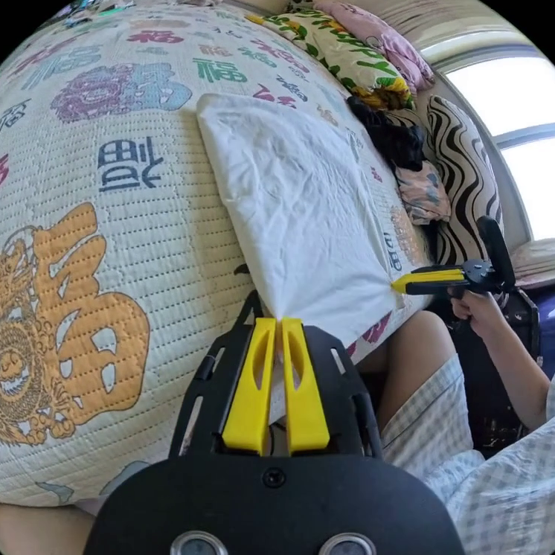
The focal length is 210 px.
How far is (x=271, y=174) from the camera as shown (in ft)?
0.78

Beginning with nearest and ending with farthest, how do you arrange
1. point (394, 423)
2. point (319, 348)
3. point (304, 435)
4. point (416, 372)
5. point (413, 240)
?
point (304, 435)
point (319, 348)
point (394, 423)
point (416, 372)
point (413, 240)

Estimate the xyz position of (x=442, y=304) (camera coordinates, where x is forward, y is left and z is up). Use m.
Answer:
(0.619, -0.604, -0.074)

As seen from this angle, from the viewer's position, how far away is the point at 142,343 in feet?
0.43

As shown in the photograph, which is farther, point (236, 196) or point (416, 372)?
point (416, 372)

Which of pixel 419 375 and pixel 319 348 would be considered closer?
pixel 319 348

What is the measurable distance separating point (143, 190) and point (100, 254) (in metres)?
0.07

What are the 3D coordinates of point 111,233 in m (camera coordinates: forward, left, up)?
(0.137, 0.133, 0.041)

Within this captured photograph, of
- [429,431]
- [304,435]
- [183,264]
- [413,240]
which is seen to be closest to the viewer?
[304,435]

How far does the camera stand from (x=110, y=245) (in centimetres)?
13.5

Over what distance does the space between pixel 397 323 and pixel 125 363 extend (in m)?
0.44

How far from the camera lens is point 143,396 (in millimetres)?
118

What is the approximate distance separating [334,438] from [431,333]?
442 millimetres

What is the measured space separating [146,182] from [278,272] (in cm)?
15.2

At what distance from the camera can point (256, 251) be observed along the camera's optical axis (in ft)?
0.63

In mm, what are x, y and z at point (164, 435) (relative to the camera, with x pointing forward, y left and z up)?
(115, 89, -117)

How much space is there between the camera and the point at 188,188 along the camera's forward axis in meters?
0.19

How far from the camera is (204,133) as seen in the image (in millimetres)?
201

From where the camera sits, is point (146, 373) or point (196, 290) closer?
point (146, 373)

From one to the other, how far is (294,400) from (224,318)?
0.12 m

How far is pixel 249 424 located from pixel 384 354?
0.46 metres

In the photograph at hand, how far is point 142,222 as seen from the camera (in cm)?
15.4

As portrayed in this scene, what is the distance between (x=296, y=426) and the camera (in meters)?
0.06
